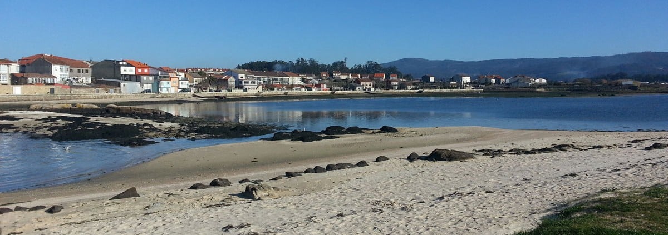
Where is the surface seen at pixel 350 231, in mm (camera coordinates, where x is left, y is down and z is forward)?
(-236, 1589, 6984)

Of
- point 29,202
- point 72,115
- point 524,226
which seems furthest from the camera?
point 72,115

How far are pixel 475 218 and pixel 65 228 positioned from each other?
6.35 metres

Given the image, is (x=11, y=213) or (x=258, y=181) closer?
(x=11, y=213)

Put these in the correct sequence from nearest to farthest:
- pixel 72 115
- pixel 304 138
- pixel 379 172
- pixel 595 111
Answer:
pixel 379 172, pixel 304 138, pixel 72 115, pixel 595 111

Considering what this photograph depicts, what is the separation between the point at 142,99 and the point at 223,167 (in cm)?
5304

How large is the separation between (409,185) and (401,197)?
4.26 ft

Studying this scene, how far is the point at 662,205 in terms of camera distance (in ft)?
23.0

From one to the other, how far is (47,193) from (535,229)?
435 inches

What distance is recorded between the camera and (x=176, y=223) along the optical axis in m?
7.95

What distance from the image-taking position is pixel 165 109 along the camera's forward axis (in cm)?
5097

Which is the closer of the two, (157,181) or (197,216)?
(197,216)

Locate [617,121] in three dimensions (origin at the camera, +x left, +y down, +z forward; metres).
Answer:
(-19.27, 0.30, 34.16)

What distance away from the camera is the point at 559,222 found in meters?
6.41

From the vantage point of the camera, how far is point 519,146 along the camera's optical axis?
19031mm

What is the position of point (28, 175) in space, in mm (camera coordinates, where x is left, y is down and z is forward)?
(9053, 1716, 14875)

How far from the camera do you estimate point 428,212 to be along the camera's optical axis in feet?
25.7

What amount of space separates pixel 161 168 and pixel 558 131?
20.2 metres

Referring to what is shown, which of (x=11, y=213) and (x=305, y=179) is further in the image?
(x=305, y=179)

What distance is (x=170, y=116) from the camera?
1539 inches

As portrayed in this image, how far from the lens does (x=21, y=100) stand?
5266cm

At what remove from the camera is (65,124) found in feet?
97.8

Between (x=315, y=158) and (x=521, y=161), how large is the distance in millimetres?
7036
